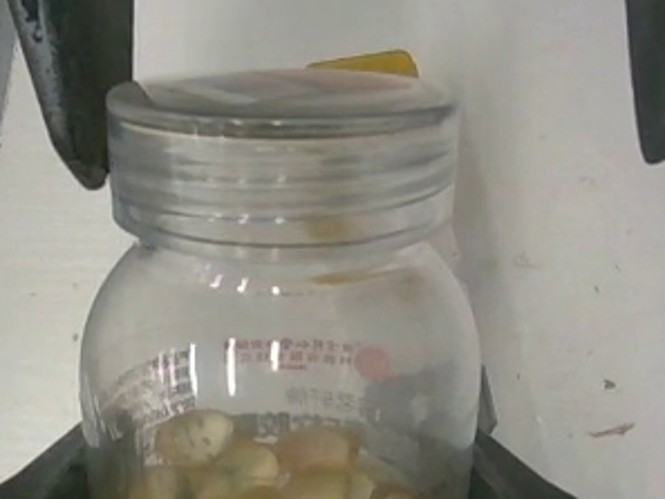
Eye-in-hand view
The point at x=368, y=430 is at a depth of 9 centimetres.
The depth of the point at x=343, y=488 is 9 centimetres.
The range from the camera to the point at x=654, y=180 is 34 centimetres.
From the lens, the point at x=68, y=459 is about 11 centimetres away.
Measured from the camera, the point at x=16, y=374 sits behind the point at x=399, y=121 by 22 centimetres.
